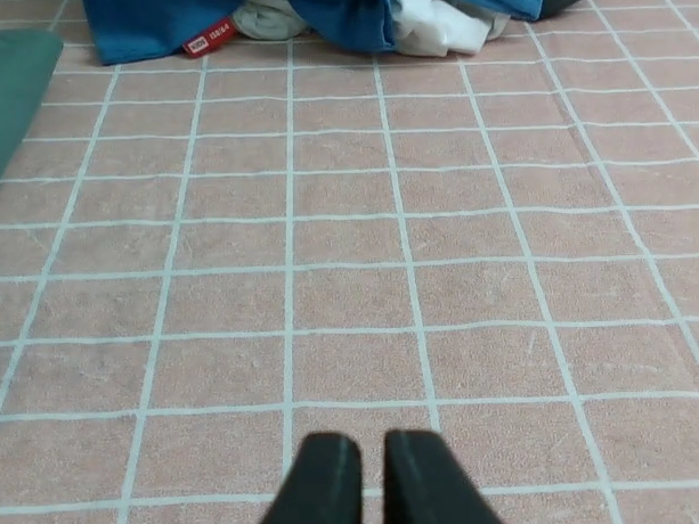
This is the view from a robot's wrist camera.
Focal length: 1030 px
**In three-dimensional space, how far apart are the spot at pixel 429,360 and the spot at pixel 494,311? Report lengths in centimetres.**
3.9 centimeters

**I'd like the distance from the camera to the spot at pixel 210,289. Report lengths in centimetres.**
40.3 centimeters

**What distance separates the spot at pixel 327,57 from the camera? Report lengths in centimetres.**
58.7 centimeters

